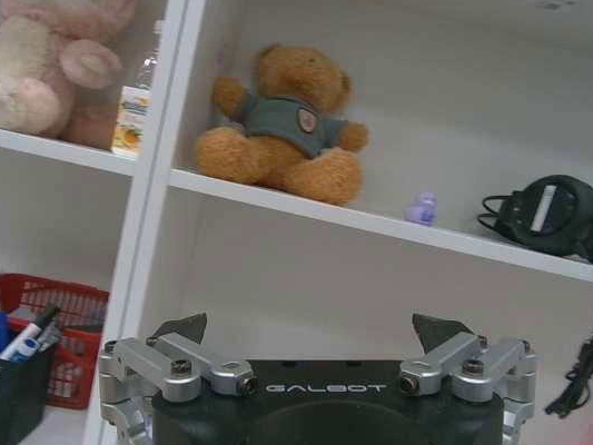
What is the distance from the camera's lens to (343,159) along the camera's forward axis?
51.5 centimetres

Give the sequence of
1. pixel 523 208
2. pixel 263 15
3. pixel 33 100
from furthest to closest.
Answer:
pixel 263 15 > pixel 523 208 > pixel 33 100

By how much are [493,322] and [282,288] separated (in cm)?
36.3

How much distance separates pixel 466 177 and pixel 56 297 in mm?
705

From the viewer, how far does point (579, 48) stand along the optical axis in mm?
688

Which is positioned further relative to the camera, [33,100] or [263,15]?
[263,15]

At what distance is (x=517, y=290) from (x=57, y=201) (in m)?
0.780

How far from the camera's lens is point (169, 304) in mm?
630

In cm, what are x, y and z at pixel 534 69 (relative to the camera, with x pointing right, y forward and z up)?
(38.4, 70.3, 24.7)

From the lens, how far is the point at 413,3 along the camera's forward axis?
66.4 cm

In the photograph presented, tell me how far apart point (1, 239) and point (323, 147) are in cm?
55.2

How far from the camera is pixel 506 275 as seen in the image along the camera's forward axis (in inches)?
28.83

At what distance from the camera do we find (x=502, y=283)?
28.89 inches

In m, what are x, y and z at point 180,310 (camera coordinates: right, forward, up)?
(-0.194, 0.725, -0.148)

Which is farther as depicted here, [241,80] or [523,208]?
[241,80]

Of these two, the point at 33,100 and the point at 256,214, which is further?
the point at 256,214

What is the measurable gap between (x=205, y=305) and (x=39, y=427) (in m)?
0.284

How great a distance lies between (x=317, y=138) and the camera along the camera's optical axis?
0.599m

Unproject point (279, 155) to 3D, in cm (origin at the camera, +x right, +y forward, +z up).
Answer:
(-2.2, 57.3, 8.8)

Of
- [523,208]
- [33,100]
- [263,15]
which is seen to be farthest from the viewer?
[263,15]

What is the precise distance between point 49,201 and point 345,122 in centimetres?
49.4

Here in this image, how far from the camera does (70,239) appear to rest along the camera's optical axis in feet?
2.338

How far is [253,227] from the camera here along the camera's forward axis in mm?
715
